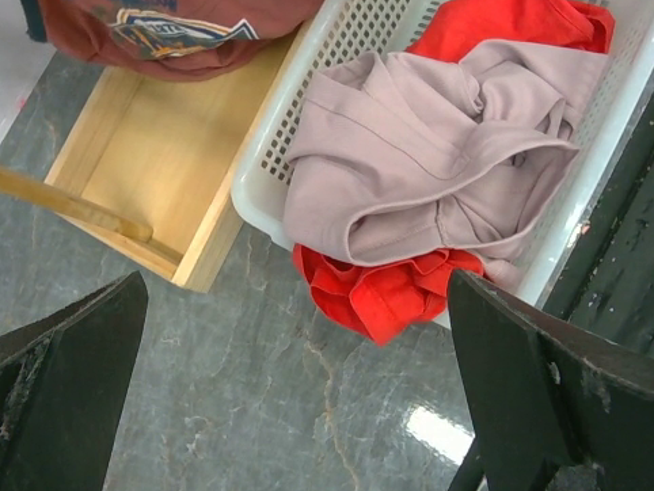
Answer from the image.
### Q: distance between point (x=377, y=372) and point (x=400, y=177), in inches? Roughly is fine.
8 inches

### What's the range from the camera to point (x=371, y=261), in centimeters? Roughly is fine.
37 centimeters

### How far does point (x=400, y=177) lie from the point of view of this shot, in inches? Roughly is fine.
16 inches

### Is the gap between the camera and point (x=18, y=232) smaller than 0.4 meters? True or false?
false

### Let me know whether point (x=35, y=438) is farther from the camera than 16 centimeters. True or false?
false

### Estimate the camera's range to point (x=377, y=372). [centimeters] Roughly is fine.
50 centimeters

